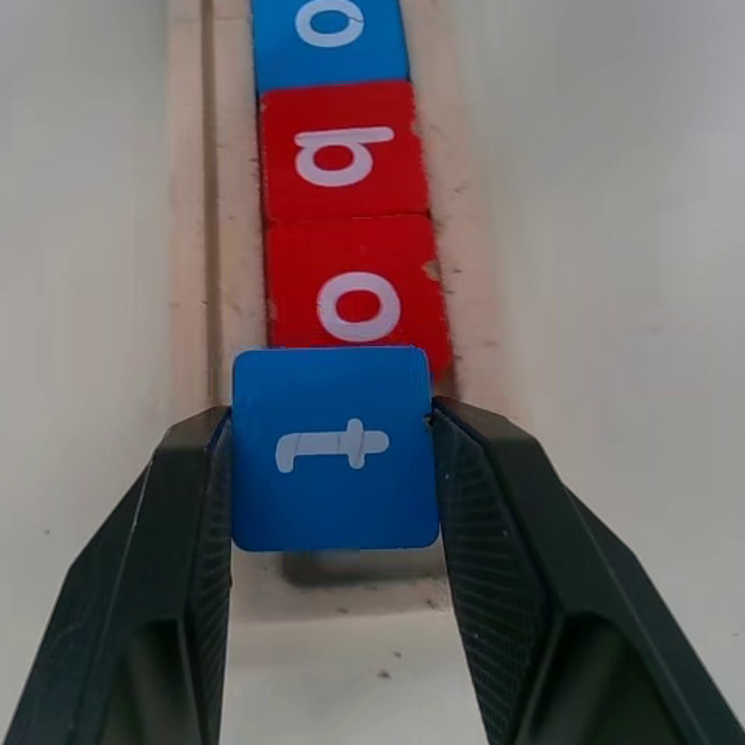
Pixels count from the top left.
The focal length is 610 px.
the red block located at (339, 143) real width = 1.2 in
